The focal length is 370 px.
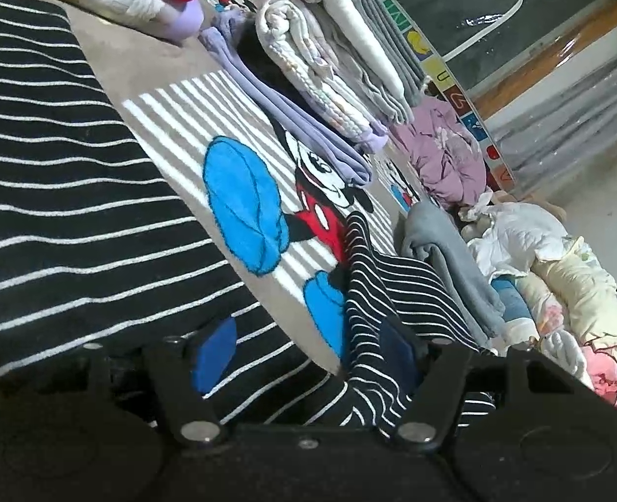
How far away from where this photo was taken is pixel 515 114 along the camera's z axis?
1.551 meters

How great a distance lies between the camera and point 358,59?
0.375 metres

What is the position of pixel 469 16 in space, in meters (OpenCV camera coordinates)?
(0.747, -1.078, 1.320)

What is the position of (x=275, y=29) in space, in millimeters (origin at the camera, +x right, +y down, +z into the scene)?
(-34, -223, 321)

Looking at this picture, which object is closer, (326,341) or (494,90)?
(326,341)

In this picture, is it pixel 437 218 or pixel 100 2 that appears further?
pixel 437 218

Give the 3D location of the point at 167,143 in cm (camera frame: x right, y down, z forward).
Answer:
(-8.1, -6.1, 19.4)

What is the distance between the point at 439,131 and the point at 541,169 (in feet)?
2.362

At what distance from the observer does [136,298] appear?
120mm

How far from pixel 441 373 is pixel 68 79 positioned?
19.3 centimetres

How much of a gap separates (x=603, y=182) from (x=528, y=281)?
1.294 metres

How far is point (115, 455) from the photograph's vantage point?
0.050 metres

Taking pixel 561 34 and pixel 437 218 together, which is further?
pixel 561 34

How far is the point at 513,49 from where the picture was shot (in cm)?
142.8

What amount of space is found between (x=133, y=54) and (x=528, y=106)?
1892 millimetres

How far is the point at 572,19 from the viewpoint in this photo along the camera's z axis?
126.8 cm

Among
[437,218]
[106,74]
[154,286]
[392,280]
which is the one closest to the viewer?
[154,286]

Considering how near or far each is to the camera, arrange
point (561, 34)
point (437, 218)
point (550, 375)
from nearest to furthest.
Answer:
1. point (550, 375)
2. point (437, 218)
3. point (561, 34)

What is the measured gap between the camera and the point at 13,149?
99 mm

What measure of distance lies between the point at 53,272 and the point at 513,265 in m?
1.204

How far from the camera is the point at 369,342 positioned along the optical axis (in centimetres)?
22.3

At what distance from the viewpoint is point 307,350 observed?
0.638 ft

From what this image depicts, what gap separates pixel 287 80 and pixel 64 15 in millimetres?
278
